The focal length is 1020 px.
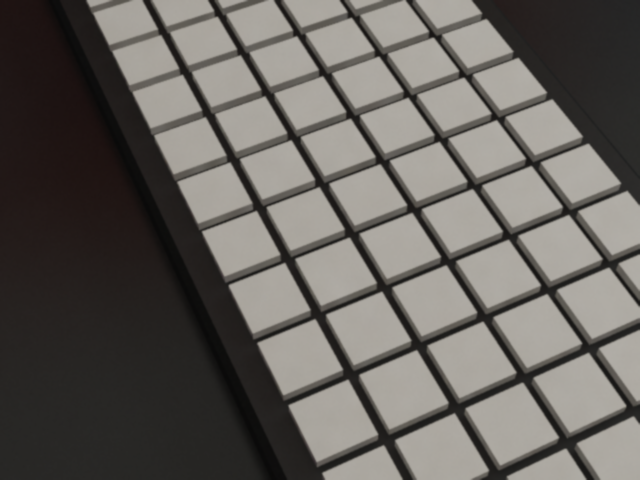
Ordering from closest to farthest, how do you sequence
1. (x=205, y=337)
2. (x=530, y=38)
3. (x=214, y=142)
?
(x=205, y=337) < (x=214, y=142) < (x=530, y=38)

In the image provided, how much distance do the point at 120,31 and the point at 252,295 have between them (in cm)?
10.8

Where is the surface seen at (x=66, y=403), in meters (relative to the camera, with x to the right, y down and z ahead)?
(-0.066, 0.042, 0.266)

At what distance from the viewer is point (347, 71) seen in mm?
310

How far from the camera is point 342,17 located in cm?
32.6

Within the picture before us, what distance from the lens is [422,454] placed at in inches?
9.39

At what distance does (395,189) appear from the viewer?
284 mm

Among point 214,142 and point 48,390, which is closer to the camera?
point 48,390

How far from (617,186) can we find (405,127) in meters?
0.062

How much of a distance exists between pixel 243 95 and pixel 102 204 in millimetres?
53

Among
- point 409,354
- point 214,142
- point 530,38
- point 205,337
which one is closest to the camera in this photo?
point 409,354

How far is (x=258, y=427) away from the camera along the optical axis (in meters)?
0.247

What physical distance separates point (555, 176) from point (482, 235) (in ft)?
0.098

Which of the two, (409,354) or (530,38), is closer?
(409,354)

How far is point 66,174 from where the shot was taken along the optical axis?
310 mm

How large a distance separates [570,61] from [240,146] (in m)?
0.117

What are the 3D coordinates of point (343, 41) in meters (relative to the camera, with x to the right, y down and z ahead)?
(0.007, -0.062, 0.317)

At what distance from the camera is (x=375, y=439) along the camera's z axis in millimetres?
243

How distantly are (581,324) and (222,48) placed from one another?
5.43 inches

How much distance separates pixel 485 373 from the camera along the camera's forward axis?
25.0 centimetres

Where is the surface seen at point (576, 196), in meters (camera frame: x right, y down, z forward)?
(0.071, -0.012, 0.281)

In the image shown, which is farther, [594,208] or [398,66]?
[398,66]

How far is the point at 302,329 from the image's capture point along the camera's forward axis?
0.847ft
